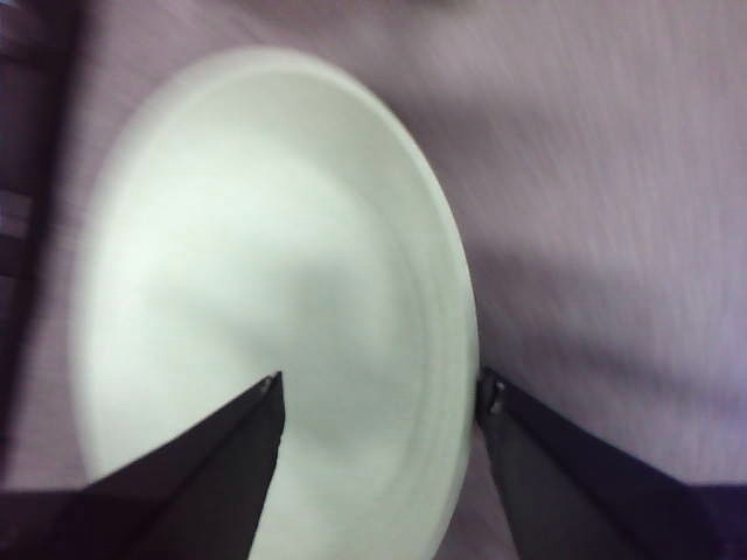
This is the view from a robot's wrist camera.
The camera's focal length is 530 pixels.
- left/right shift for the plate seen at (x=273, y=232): Left: 0.04 metres
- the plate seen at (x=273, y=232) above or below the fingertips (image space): Above
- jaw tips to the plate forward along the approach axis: 0.08 metres
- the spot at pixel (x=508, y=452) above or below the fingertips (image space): Below
